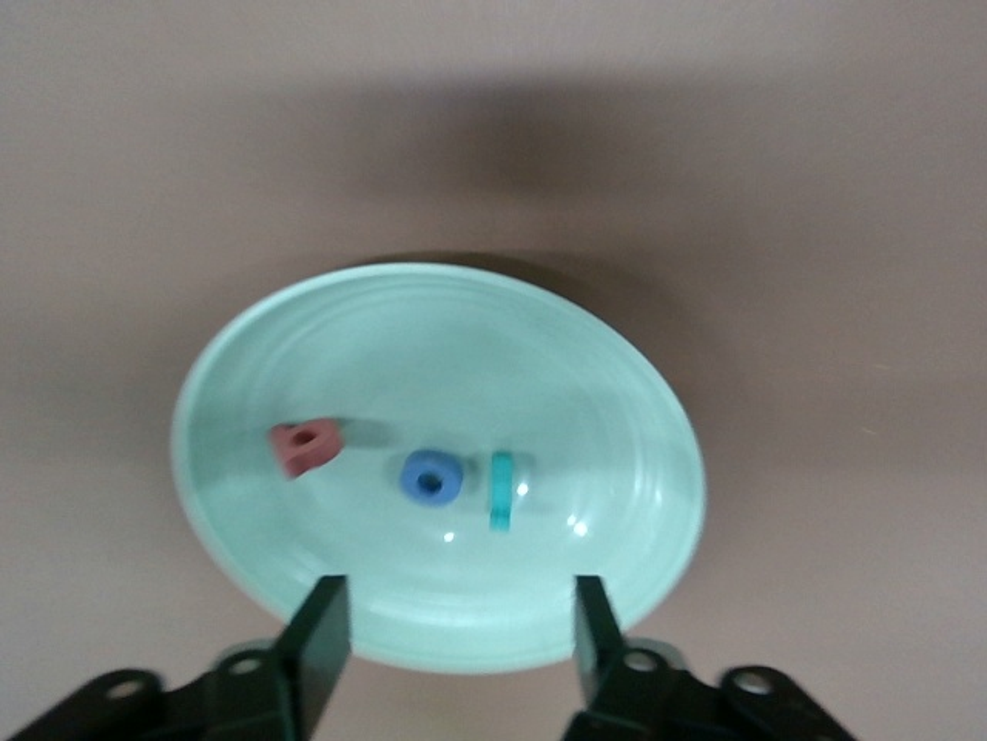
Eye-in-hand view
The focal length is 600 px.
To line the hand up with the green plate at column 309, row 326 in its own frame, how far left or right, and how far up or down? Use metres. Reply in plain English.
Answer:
The alignment correction needed for the green plate at column 309, row 326 in the gripper's own frame is 0.057 m to the left and 0.076 m up.
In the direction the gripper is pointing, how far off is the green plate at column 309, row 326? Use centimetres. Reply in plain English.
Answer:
For the fingertips to be even with the green plate at column 309, row 326, the arm must advance 5.4 cm.
